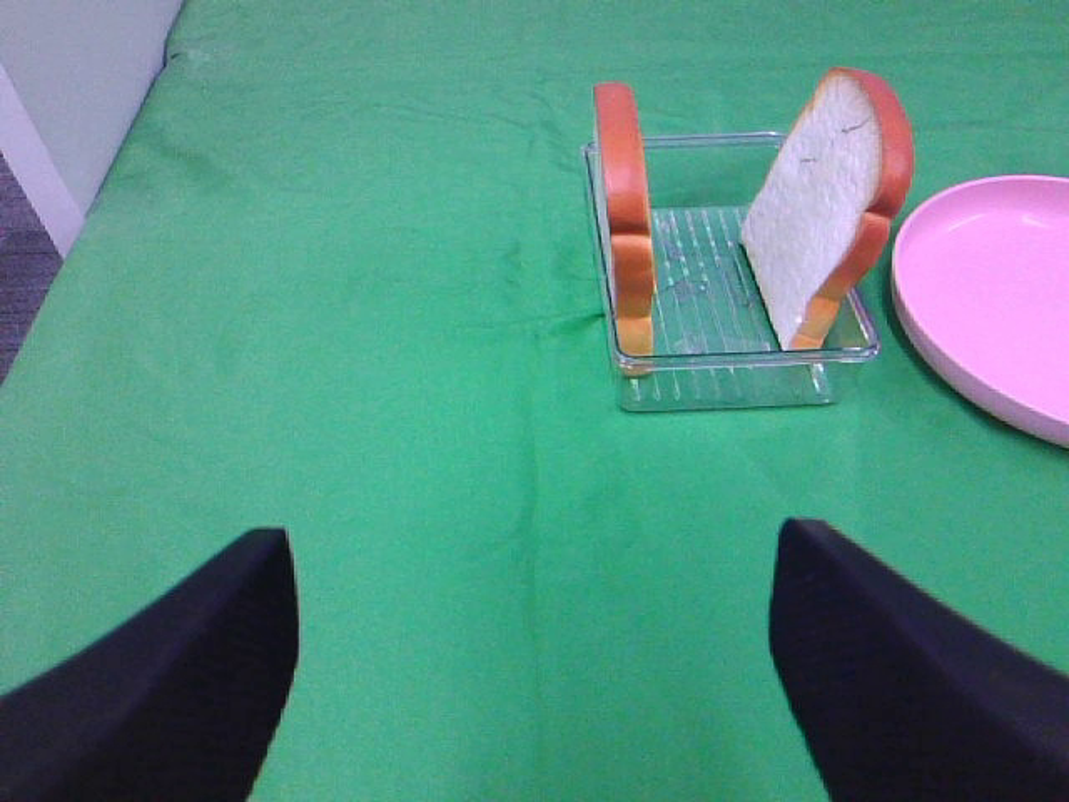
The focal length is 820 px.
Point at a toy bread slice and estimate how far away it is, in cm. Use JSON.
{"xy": [822, 213], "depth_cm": 43.0}
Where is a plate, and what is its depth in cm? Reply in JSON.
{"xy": [981, 251], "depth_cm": 52.1}
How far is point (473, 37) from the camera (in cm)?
70.8
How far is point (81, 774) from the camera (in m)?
0.065
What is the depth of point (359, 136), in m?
0.614
